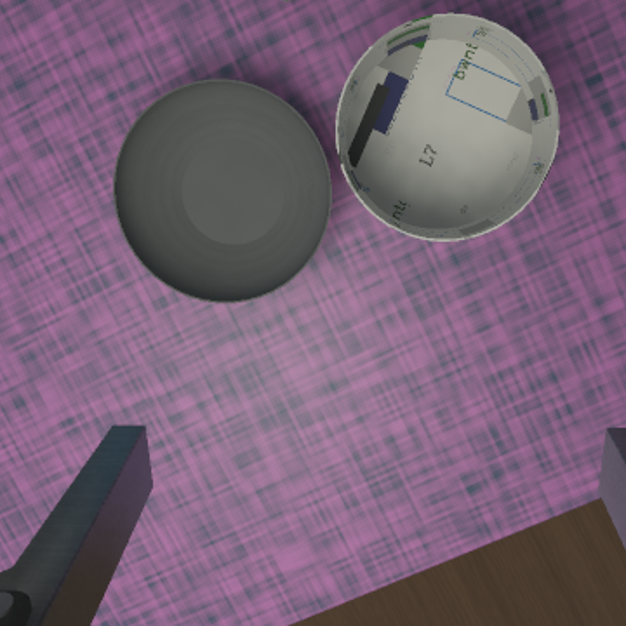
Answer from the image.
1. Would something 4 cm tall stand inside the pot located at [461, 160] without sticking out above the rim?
yes
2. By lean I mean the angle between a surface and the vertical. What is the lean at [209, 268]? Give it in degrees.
52°
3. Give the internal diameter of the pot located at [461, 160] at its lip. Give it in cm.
13 cm
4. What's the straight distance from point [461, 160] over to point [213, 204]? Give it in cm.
18 cm
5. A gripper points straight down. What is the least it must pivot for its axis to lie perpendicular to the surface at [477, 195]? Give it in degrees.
0°
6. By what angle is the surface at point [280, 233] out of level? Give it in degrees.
31°
